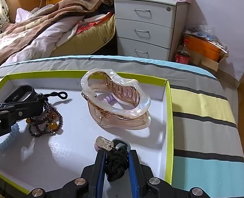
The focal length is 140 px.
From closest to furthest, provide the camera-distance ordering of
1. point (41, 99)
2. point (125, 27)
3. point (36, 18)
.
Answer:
point (41, 99) → point (125, 27) → point (36, 18)

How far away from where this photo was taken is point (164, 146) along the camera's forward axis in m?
0.124

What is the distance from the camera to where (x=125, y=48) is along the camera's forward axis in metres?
0.963

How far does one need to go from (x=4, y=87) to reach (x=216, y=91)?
37.5 cm

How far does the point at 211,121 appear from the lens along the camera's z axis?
156mm

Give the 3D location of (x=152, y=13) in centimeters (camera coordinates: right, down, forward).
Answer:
(17.5, -49.6, 68.8)

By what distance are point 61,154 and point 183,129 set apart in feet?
0.454

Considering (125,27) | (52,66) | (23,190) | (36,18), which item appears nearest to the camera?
(23,190)

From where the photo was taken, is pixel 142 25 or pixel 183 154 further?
pixel 142 25

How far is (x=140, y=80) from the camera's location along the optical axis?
0.559ft

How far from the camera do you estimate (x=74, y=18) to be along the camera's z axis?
736mm

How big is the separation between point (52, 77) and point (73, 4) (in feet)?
3.046

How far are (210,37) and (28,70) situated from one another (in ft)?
3.748

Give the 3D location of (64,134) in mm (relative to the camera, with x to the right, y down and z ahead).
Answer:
(-65, 39, 146)

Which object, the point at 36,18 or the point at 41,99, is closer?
the point at 41,99

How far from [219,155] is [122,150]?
0.377ft

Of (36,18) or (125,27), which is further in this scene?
(36,18)

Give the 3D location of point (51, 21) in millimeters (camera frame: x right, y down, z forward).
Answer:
(-370, -440, 617)

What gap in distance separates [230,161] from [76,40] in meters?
0.822

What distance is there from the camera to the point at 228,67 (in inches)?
37.70

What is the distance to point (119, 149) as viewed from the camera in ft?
0.383

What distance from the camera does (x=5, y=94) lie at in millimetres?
196

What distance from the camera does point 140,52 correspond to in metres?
0.921
